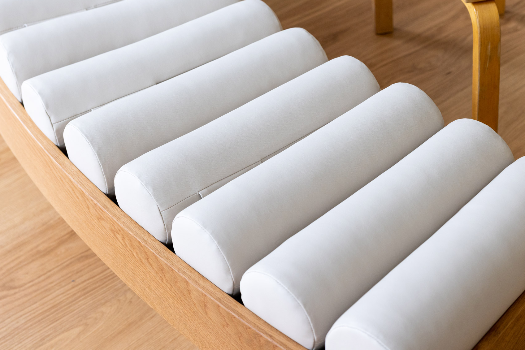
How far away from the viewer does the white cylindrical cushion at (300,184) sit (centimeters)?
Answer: Around 160 centimetres
